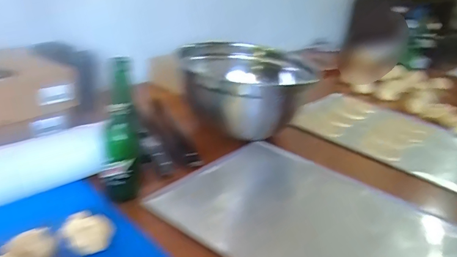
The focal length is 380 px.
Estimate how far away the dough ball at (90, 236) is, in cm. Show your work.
Opposite edges: (58, 230), (116, 230)
Physical size: about 7.2 cm
Size in the image = 116 - 58 = 58 px
Distance = focal length * physical size / size in the image = 380 * 7.2 / 58 = 47.2 cm
